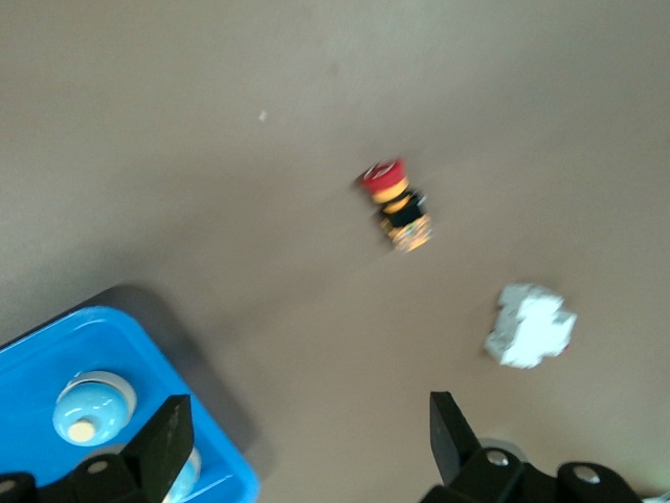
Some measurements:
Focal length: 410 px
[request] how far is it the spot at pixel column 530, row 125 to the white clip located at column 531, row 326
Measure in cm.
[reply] 19.7 cm
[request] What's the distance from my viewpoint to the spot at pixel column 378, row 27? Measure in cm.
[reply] 33.2 cm
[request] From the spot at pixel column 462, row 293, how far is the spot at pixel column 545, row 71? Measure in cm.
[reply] 22.4 cm
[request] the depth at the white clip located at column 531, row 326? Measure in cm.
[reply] 40.8 cm
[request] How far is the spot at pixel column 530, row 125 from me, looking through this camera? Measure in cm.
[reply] 38.0 cm
